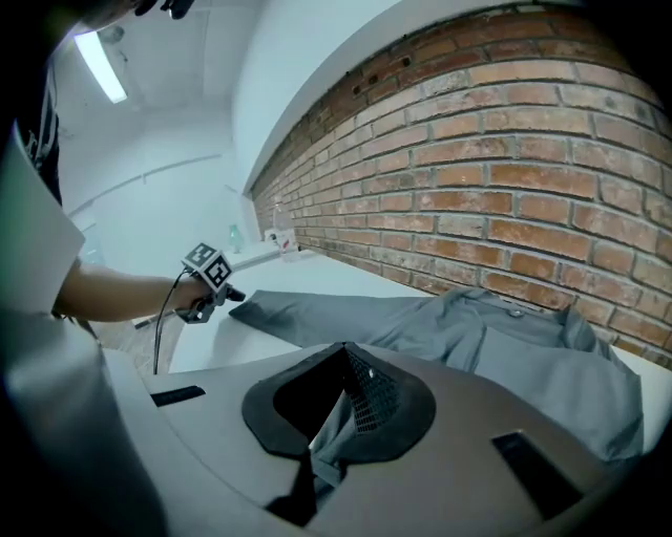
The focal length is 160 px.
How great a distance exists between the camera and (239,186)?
1.89 m

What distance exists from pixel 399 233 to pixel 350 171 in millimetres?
298

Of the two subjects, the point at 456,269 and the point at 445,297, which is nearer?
the point at 445,297

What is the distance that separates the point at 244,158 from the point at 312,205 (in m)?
1.30

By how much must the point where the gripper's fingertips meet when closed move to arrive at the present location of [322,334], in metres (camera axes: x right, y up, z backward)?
(-0.035, -0.074, -0.182)

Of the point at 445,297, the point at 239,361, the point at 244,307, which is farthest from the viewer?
the point at 244,307

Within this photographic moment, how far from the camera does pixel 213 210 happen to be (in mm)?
1918

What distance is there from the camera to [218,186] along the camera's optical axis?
187.7 centimetres

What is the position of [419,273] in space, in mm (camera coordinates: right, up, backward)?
(227, -16, -455)

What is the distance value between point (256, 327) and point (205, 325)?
186 millimetres

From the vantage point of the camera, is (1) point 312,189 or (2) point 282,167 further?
(2) point 282,167

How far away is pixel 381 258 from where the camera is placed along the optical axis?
55.8 centimetres

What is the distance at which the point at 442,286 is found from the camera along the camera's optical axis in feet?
1.33

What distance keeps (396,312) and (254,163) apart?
4.657 feet

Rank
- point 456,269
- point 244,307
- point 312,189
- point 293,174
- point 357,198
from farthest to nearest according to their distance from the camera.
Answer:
1. point 293,174
2. point 312,189
3. point 357,198
4. point 244,307
5. point 456,269

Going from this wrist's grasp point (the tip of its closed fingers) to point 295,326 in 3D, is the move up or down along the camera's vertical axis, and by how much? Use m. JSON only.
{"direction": "down", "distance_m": 0.072}

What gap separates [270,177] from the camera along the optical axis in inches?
48.45

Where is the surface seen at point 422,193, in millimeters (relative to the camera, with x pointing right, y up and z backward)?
(203, 195, -368)

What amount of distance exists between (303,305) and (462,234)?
0.43 meters

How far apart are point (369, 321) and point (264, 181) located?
1.74 metres

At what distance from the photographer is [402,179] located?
395 mm

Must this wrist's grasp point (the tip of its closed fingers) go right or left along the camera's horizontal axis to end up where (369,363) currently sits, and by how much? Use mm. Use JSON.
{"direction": "right", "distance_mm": 20}

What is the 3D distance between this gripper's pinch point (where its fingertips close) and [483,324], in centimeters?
27.6

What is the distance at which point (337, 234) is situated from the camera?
28.35 inches

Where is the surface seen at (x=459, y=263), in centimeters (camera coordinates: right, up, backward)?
(29.0, 1.1, -35.1)

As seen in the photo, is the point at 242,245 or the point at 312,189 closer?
the point at 312,189

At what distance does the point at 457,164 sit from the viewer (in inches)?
10.78
